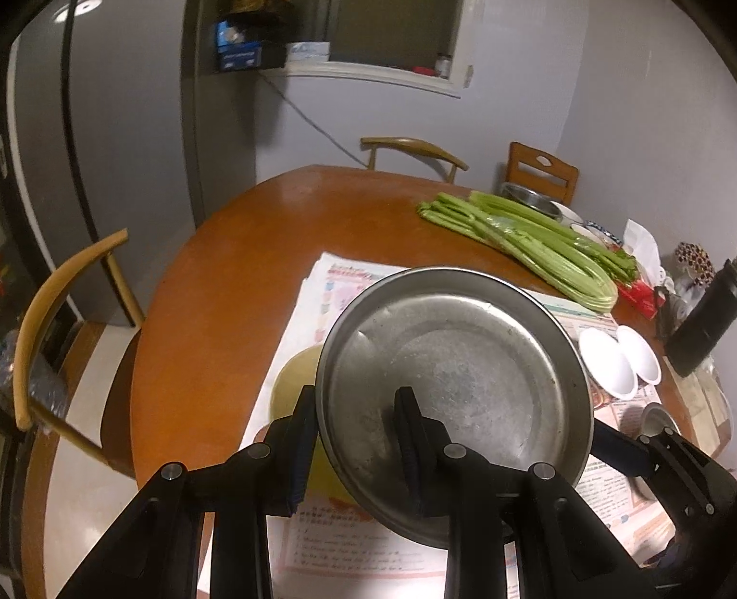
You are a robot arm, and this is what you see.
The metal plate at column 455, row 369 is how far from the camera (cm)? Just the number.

14.1

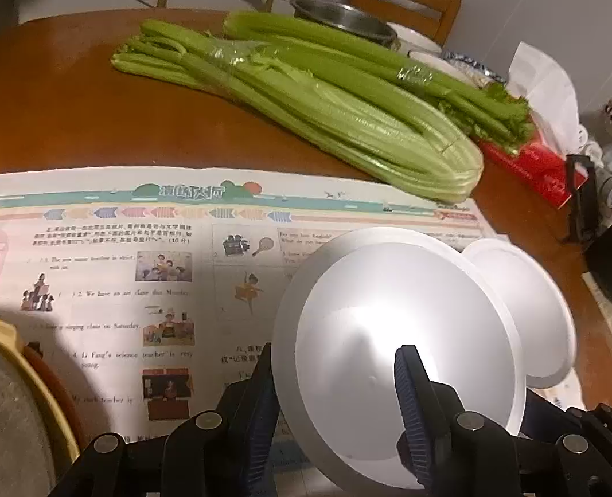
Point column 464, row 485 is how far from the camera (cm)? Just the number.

5.9

